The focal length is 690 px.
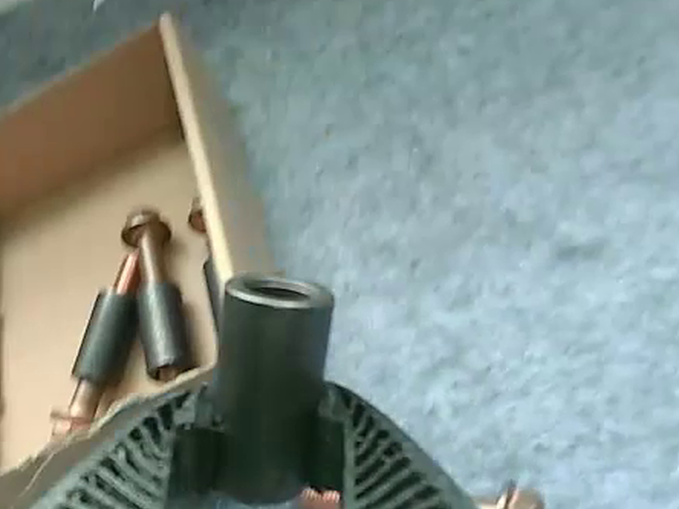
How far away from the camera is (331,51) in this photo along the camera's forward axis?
306 millimetres

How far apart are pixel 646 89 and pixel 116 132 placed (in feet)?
0.709

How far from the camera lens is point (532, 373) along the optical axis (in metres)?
0.213

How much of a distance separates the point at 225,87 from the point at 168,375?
14.3 centimetres

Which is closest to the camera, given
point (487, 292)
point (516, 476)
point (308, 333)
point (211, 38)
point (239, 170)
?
point (308, 333)

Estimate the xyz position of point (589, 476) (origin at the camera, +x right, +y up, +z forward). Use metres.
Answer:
(0.069, -0.062, 0.194)

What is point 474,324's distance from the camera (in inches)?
8.91

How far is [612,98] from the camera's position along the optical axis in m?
0.246

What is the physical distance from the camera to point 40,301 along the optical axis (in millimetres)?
299

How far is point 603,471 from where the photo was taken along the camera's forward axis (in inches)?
7.64

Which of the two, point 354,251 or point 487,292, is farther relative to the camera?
point 354,251

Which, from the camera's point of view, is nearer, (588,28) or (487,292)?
(487,292)

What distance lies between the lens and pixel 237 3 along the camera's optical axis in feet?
1.125

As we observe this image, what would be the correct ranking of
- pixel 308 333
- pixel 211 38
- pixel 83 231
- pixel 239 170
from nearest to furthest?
pixel 308 333, pixel 239 170, pixel 83 231, pixel 211 38

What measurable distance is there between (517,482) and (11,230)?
256mm

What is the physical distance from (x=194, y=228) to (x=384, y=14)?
0.126 m

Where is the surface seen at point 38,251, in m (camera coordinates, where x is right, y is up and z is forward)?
(-0.139, 0.001, 0.313)

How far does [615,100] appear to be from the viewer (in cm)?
24.5

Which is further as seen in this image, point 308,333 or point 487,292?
point 487,292

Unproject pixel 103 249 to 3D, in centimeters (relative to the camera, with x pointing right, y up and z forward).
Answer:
(-10.4, 0.2, 29.9)

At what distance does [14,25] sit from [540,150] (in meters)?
0.326

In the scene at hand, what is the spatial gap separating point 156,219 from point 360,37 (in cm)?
11.9

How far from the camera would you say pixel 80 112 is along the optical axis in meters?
0.296
